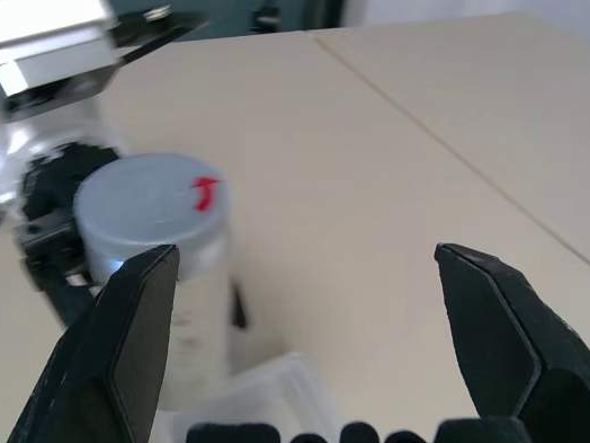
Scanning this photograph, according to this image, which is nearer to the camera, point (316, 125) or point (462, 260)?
point (462, 260)

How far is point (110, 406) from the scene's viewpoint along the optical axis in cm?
7.6

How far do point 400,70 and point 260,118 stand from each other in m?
0.33

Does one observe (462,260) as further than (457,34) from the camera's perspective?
No

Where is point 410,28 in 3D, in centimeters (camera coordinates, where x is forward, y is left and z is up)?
(100.3, -25.4, 42.7)

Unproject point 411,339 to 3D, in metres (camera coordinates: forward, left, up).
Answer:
(0.373, -0.097, -0.099)

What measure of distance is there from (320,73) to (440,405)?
57.9 centimetres

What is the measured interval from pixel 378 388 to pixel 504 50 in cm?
88.8

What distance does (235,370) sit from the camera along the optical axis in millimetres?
330

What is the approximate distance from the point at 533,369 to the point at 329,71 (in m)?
0.75

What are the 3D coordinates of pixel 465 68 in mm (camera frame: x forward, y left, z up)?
(860, -322, 290)

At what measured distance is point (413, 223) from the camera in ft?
1.60

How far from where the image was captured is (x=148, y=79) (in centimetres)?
66.6

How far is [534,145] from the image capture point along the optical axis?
65.9 cm

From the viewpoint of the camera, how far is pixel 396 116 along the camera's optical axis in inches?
26.56

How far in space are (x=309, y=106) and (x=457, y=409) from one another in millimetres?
465

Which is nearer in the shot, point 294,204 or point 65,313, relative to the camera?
point 65,313

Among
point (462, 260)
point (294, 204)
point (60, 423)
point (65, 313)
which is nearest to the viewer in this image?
point (60, 423)

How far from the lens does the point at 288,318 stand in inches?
14.67

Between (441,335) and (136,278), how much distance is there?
337 millimetres

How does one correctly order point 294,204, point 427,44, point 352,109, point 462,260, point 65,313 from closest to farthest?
1. point 462,260
2. point 65,313
3. point 294,204
4. point 352,109
5. point 427,44

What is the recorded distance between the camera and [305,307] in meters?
0.38

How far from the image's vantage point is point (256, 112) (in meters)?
0.63
